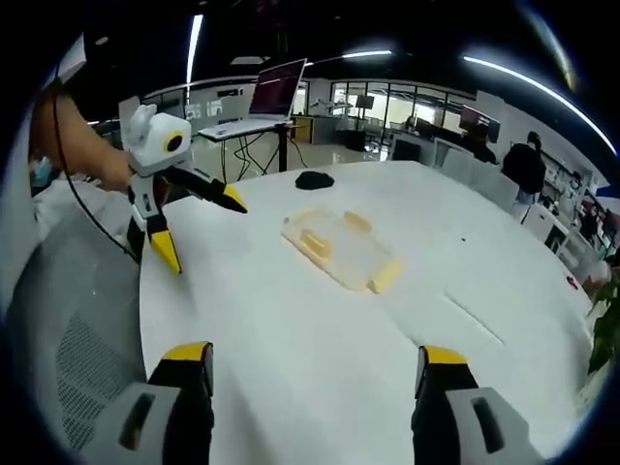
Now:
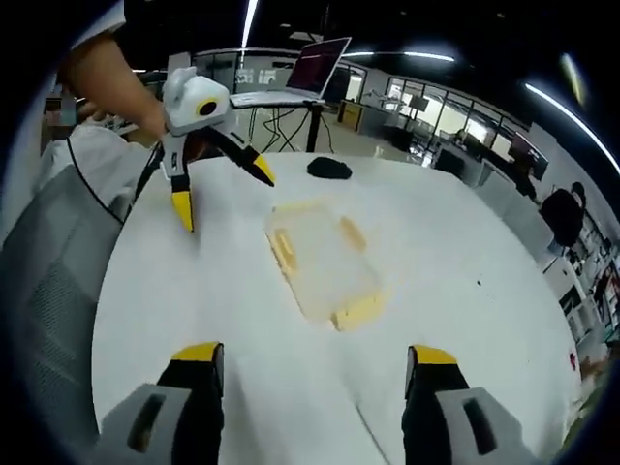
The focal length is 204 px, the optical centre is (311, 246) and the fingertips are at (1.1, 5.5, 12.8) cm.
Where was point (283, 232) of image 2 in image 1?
[309, 232]
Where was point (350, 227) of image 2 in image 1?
[354, 218]
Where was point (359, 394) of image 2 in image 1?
[412, 335]
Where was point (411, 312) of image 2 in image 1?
[423, 270]
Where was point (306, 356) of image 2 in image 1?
[362, 317]
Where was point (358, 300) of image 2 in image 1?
[381, 269]
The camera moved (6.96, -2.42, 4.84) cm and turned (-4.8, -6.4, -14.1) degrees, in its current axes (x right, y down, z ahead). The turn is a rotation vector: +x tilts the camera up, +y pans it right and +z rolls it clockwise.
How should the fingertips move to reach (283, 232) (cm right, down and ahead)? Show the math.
Match in image 1: (309, 232)
Lens distortion: small
Without the rotation = (309, 232) rotated by (4.8, 6.4, 14.1) degrees = (337, 217)
Shift in x = 337 - 283 = 54 px
Pixels from centre = 337 - 311 = 26 px
Depth = (focal length × move right - pixels from centre × move ahead) / shift = (204 × 6.96 - 26 × 4.84) / 54 = (1419.84 - 125.84) / 54 = 1294 / 54 = 24.0 cm
Right of the camera = (x - centre x) × depth / focal length = (283 - 311) × 24.0 / 204 = -3.3 cm
Down from the camera = (y - centre y) × depth / focal length = (232 - 246) × 24.0 / 204 = -1.6 cm
Offset = (right, down, depth) - fingertips = (-3.3, -1.6, 24.0) - (1.1, 5.5, 12.8) = (-4.4, -7.1, 11.2) cm
If I closed now, would that point be between the fingertips? no
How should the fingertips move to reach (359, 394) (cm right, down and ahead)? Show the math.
Match in image 1: (412, 335)
Lens distortion: too large to triangulate
Depth by eye ≈ 15.0 cm
Right of the camera ≈ 4.5 cm
Down from the camera ≈ 13.9 cm
Offset = (right, down, depth) - fingertips = (4.5, 13.9, 15.0) - (1.1, 5.5, 12.8) = (3.4, 8.4, 2.2) cm
If I closed now, would that point be between the fingertips? no
